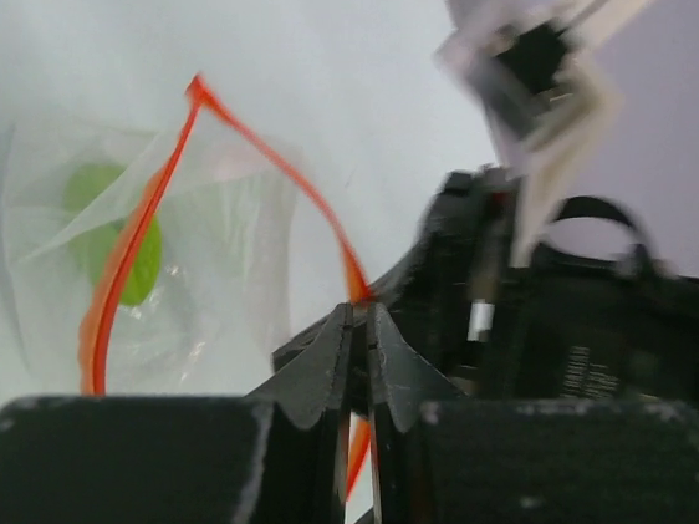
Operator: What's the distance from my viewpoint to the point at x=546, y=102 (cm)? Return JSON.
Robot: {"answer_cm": 13}
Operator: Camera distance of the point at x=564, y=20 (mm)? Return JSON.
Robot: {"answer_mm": 117}
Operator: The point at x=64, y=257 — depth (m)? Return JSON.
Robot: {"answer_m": 0.33}
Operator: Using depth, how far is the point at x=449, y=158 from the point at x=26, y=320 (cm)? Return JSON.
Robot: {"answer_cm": 46}
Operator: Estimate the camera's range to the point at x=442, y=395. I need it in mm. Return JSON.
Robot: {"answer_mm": 81}
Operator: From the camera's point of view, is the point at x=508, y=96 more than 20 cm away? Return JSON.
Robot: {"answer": false}
